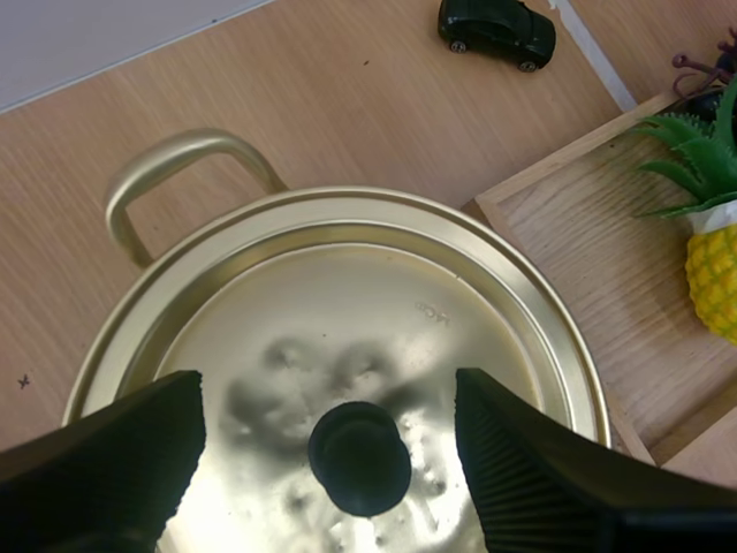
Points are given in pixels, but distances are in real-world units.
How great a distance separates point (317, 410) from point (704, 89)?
25.5cm

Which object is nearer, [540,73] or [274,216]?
[274,216]

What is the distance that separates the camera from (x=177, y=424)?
102mm

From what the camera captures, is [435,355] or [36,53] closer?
[435,355]

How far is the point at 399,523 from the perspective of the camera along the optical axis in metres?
0.138

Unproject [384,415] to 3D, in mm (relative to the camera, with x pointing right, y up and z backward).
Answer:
(2, -42, -133)

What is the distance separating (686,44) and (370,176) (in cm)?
22.5

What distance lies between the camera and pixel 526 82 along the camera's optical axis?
25.8cm

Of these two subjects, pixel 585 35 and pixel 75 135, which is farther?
pixel 585 35

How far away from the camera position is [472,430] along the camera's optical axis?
103mm

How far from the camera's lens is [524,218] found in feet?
0.768

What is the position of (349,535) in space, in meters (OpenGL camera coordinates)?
(-0.008, -0.078, -0.134)

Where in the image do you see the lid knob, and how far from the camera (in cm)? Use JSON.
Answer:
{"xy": [358, 457], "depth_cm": 11.4}

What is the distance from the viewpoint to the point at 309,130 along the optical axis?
0.764ft

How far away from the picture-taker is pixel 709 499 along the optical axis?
0.053 m

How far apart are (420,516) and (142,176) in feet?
0.431

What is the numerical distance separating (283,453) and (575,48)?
10.78 inches

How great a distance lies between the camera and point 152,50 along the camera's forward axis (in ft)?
0.738
